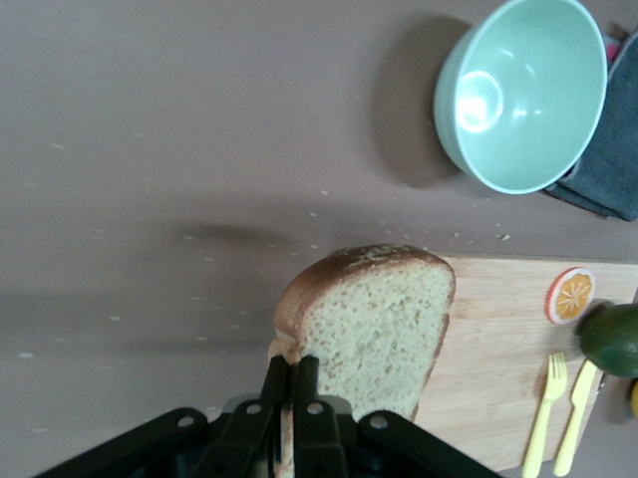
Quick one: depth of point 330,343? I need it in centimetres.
16.4
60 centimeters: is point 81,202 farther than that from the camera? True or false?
false
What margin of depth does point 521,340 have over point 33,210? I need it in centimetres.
13.9
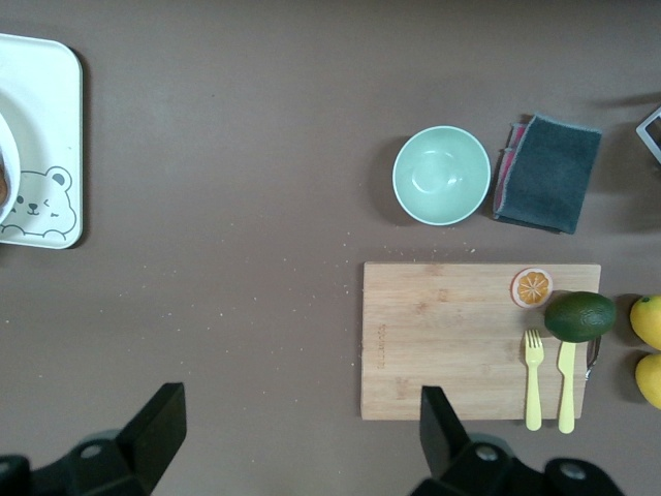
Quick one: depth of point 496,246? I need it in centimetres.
55.3
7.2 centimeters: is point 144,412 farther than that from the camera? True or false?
true
